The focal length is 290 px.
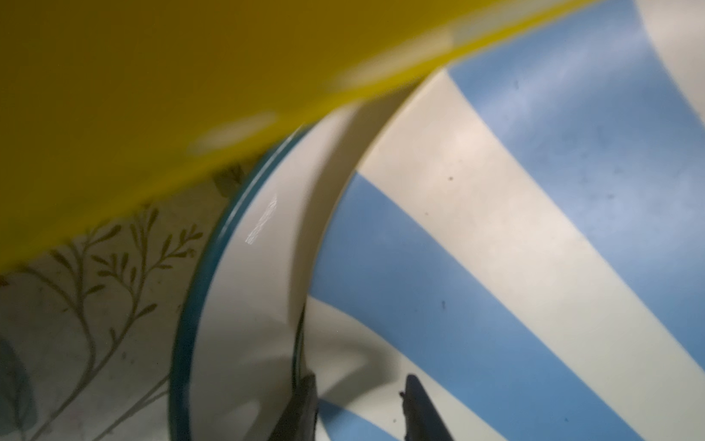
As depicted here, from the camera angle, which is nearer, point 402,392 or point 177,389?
point 177,389

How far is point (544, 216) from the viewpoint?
7.8 cm

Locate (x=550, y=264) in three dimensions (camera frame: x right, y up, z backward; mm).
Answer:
(58, -12, -83)

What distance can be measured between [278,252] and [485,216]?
58 mm

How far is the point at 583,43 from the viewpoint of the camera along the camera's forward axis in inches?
2.53

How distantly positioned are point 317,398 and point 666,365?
11.7cm

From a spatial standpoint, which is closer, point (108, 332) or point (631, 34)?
point (631, 34)

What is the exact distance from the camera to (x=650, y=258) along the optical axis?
0.08 meters

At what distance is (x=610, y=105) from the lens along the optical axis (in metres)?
0.07

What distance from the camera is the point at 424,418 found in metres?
0.07

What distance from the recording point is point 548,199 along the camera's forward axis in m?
0.08

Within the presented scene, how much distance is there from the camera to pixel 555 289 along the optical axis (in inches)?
3.36

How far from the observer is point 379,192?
0.254ft

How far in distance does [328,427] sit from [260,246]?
6.7 centimetres

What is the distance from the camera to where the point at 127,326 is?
9.9 cm

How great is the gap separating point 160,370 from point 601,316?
0.15 m

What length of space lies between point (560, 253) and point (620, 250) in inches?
0.68

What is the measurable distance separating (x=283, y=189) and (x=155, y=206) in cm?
5.1

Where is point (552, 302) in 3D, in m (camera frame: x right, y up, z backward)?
(0.061, -0.023, -0.087)

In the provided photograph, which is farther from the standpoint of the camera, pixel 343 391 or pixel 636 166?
pixel 343 391

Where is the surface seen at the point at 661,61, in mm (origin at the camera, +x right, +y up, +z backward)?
(71, 34, -65)
